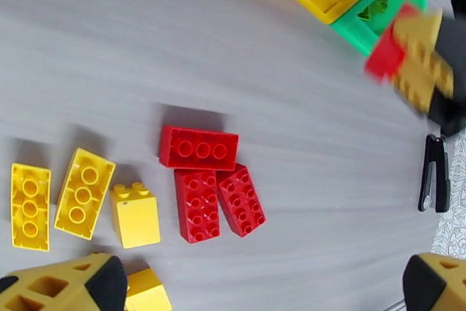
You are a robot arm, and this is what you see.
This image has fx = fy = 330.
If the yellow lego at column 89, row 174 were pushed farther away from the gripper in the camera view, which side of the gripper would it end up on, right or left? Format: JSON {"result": "left"}
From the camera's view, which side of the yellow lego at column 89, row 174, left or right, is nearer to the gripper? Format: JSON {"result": "right"}
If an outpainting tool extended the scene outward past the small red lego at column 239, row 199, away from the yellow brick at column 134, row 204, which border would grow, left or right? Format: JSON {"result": "right"}
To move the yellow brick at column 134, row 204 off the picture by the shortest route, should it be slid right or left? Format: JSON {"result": "left"}
